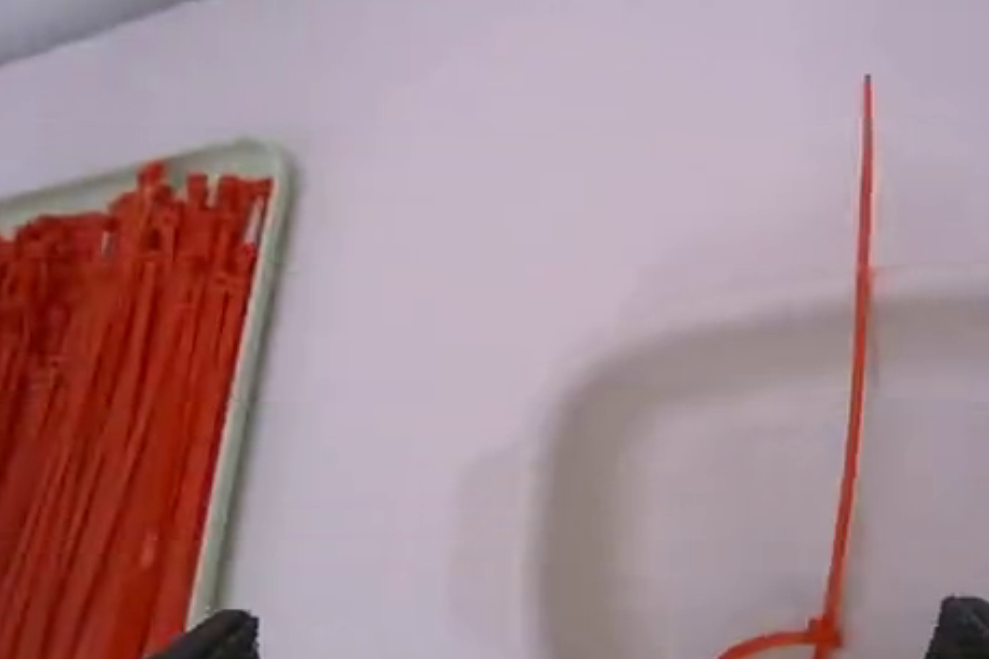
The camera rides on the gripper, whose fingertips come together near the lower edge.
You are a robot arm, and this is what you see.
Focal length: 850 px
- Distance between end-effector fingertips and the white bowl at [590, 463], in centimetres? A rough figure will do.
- 18 centimetres
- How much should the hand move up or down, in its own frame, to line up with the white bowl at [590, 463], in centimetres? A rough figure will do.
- down by 8 centimetres
